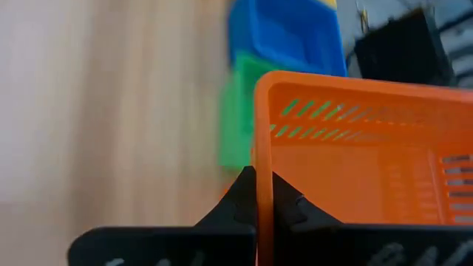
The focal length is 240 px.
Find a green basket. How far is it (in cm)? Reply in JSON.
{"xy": [252, 67], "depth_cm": 24.2}
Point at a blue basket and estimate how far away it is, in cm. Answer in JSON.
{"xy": [284, 30], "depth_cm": 35.3}
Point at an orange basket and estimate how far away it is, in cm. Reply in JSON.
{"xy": [383, 159], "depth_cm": 16.9}
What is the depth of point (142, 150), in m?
0.222
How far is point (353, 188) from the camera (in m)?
0.160
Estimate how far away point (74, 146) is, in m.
0.192
